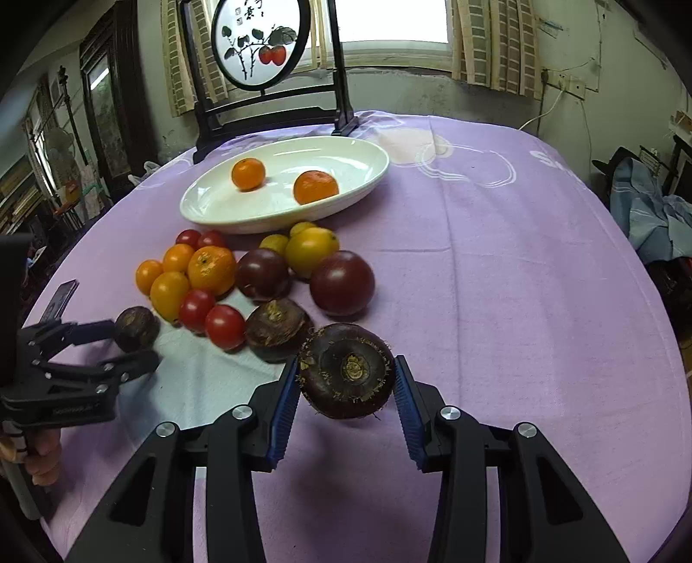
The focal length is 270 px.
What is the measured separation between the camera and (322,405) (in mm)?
102

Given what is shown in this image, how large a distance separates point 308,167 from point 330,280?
24.9 centimetres

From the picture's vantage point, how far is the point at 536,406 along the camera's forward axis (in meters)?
0.12

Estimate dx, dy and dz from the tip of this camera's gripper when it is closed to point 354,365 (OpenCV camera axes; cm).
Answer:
(0.2, -0.7, -2.1)

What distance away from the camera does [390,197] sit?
272 millimetres

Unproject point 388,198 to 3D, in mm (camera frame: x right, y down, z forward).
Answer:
(44, -104, 271)

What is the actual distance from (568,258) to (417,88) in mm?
982

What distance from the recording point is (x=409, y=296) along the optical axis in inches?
7.17

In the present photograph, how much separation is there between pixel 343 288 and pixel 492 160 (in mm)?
332

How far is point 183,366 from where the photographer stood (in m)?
0.16

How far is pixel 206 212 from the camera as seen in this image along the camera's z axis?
0.908 feet

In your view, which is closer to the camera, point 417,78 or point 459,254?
point 459,254

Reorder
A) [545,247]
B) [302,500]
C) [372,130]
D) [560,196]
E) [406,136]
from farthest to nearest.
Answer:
[372,130], [406,136], [560,196], [545,247], [302,500]

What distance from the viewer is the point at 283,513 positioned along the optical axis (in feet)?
0.32

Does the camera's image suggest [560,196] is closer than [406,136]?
Yes

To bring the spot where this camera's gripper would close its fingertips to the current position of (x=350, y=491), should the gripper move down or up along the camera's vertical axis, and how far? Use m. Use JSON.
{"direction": "down", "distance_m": 0.059}

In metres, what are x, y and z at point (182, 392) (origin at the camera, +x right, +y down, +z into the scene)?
(-0.109, 0.065, 0.143)

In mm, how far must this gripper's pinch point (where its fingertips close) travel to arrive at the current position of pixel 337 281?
53

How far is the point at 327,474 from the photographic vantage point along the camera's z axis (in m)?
0.11

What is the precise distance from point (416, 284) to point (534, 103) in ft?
3.61

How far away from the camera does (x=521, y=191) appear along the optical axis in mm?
260

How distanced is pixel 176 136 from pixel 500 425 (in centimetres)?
179.8

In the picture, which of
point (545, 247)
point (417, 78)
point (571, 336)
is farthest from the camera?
point (417, 78)

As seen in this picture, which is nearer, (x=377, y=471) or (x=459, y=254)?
(x=377, y=471)

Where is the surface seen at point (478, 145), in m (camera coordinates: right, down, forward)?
(0.219, -0.251, 0.356)

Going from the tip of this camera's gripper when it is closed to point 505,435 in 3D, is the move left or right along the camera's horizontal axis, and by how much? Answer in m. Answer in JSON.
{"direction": "right", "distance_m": 0.051}

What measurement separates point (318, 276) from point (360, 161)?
227 mm
